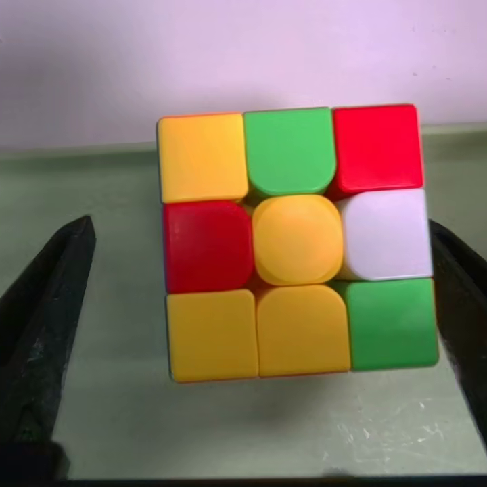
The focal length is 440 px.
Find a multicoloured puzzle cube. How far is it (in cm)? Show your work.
Location: (295, 243)
Opposite edges: (287, 109), (304, 373)
Apparent size = √((304 − 287)² + (373 − 109)²) = 265 px
Actual size ≈ 5.5 cm
Depth = focal length × actual size / apparent size = 440 × 5.5 / 265 = 9.1 cm
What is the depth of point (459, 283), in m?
0.094
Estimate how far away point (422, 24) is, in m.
0.151
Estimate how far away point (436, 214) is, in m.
0.146
